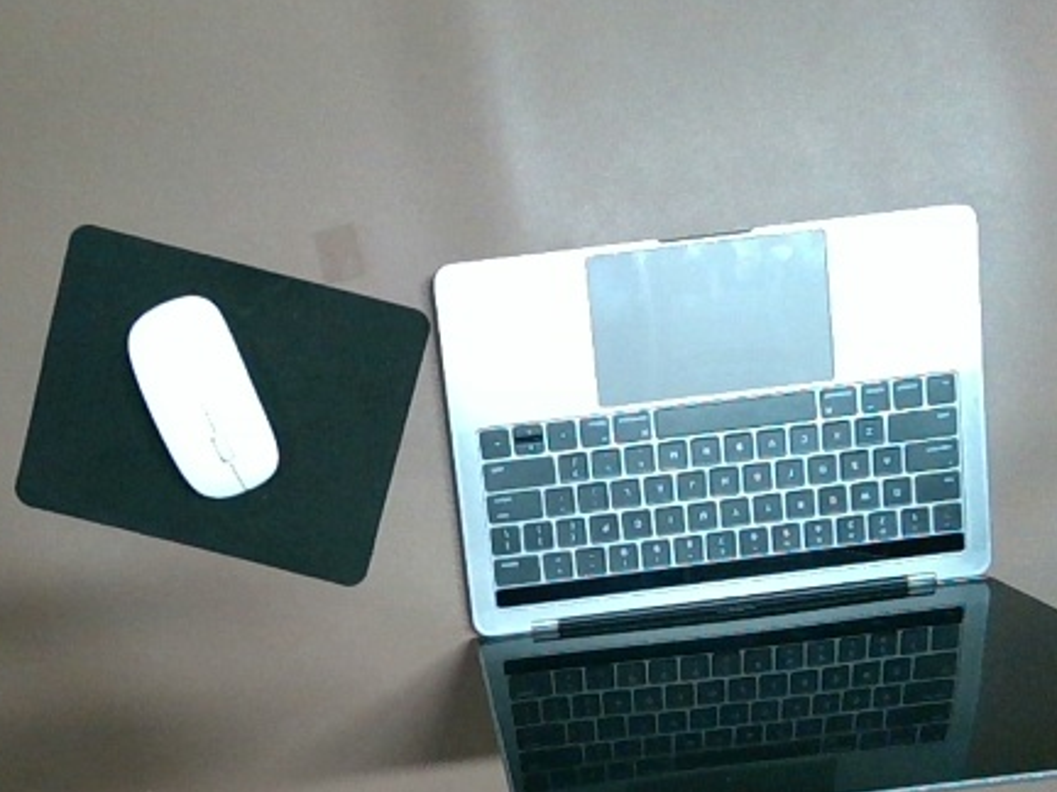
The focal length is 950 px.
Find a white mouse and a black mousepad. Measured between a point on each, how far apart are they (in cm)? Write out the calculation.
White mouse: at (206, 394), depth ~ 51.3 cm
Black mousepad: at (341, 426), depth ~ 53.7 cm
Gap across the image ~ 7.3 cm
Depth gap = 53.7 - 51.3 = 2.4 cm
Distance = sqrt(gap across the image**2 + depth gap**2) = sqrt(7.3**2 + 2.4**2) = 7.7 cm
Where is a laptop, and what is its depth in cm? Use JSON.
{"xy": [713, 438], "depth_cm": 53.4}
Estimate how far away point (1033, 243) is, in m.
0.53
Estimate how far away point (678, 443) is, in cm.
53.4
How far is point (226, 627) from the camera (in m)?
0.55
